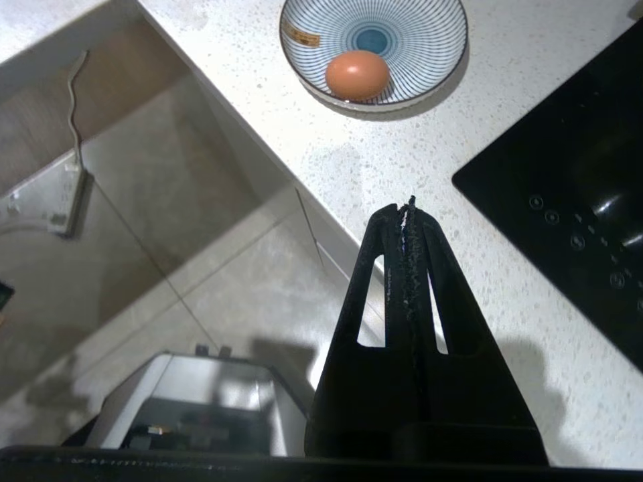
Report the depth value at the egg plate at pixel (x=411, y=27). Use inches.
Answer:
16.9in
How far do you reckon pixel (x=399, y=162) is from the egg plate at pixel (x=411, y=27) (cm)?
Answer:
14.7cm
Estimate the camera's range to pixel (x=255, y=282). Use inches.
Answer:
49.9in
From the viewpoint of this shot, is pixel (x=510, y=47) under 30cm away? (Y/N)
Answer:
N
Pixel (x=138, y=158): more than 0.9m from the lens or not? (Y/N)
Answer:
Y
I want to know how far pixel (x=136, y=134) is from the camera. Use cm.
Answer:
145.8cm
